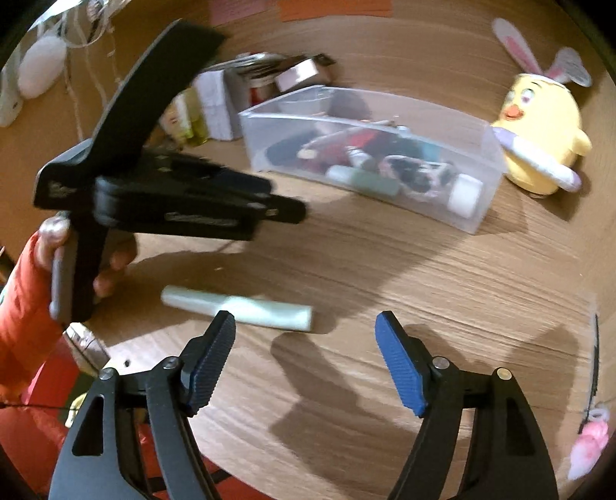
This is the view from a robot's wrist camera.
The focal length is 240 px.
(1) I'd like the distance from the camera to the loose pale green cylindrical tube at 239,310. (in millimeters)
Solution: 137 mm.
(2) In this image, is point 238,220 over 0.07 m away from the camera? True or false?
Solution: True.
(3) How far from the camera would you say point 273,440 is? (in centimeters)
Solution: 9.5 cm.
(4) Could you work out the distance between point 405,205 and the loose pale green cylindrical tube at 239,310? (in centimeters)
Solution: 16.5 cm.
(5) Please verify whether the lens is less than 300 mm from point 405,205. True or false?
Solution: True.
